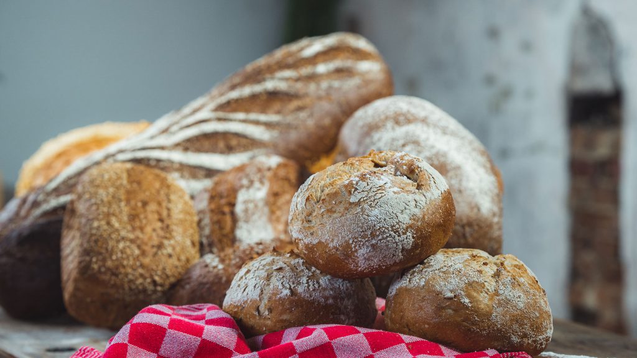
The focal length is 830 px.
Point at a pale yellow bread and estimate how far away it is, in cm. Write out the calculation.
Location: (70, 151)
Opposite edges: (15, 184), (144, 121)
Apparent size = sqrt((144 - 15)^2 + (184 - 121)^2) = 144 px
Real size: about 15.0 cm
Distance = focal length * real size / apparent size = 830 * 15.0 / 144 = 86.5 cm
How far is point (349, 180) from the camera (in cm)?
48.4
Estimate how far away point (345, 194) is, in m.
0.481
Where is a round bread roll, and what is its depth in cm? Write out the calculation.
Location: (471, 303)
Opposite edges: (390, 293), (550, 312)
Apparent size = sqrt((550 - 390)^2 + (312 - 293)^2) = 161 px
Real size: about 9.2 cm
Distance = focal length * real size / apparent size = 830 * 9.2 / 161 = 47.4 cm
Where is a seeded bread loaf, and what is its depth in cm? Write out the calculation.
Location: (125, 242)
Opposite edges: (91, 325), (154, 169)
Apparent size = sqrt((154 - 91)^2 + (325 - 169)^2) = 168 px
Real size: about 12.2 cm
Distance = focal length * real size / apparent size = 830 * 12.2 / 168 = 60.3 cm
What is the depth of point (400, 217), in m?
0.478
